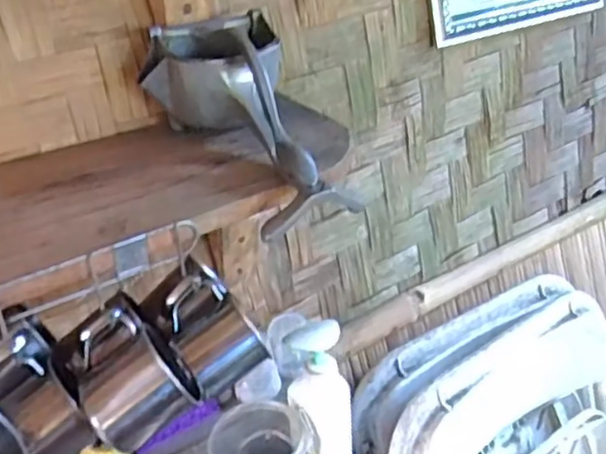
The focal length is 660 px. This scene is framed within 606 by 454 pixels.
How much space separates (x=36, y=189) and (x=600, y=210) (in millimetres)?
890

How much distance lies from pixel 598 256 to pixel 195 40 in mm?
845

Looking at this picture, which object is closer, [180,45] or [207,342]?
[207,342]

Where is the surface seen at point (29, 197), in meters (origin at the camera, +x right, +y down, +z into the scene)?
(-0.225, -0.026, 0.559)

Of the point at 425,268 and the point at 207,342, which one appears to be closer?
the point at 207,342

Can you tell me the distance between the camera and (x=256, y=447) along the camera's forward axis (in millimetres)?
746

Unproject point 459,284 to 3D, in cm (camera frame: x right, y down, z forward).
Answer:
(23.2, 8.3, 96.7)

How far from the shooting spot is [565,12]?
969 millimetres

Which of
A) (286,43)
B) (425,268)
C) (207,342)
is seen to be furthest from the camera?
(425,268)

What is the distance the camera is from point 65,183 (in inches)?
22.68

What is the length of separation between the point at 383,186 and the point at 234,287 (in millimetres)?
245

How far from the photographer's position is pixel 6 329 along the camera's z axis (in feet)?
1.553

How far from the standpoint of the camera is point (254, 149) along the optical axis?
24.08 inches

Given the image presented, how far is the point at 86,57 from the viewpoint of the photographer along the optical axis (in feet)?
2.087

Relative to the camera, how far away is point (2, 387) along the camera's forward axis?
473mm

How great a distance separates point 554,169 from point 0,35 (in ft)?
2.692

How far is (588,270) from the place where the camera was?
44.80 inches

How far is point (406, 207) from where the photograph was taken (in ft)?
2.971

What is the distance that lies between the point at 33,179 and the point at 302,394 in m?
0.338

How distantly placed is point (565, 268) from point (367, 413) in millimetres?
475

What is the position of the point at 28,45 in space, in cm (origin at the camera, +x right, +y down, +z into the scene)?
(-25.0, -16.7, 60.9)

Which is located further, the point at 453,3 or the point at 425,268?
the point at 425,268

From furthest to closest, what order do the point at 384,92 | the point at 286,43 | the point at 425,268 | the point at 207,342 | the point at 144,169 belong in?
1. the point at 425,268
2. the point at 384,92
3. the point at 286,43
4. the point at 144,169
5. the point at 207,342
